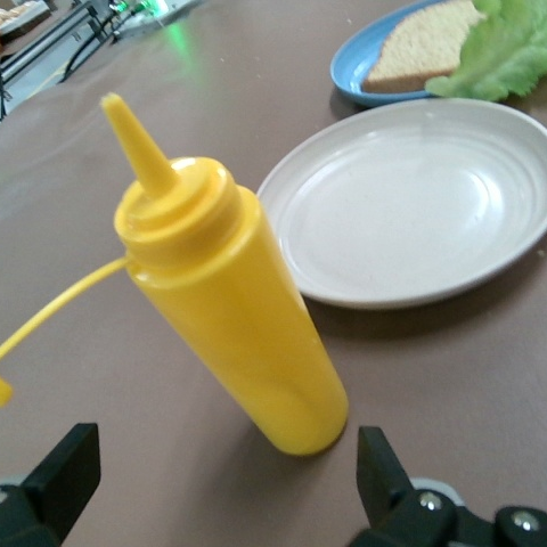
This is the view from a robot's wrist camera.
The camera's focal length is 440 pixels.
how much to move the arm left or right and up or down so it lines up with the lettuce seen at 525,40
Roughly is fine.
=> The in-plane displacement between the gripper axis and the lettuce seen at 525,40 amounts to 8 inches right and 8 inches up.
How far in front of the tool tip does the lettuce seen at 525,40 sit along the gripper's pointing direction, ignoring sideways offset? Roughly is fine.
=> The forward offset of the lettuce seen at 525,40 from the gripper's fingertips along the gripper's axis is 7 inches.
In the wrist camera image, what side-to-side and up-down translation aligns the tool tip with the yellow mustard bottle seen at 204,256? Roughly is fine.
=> The alignment correction needed for the yellow mustard bottle seen at 204,256 in the gripper frame is 0 inches left and 3 inches up.
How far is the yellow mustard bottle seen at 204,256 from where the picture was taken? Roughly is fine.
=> The estimated depth of the yellow mustard bottle seen at 204,256 from the camera is 5 inches.
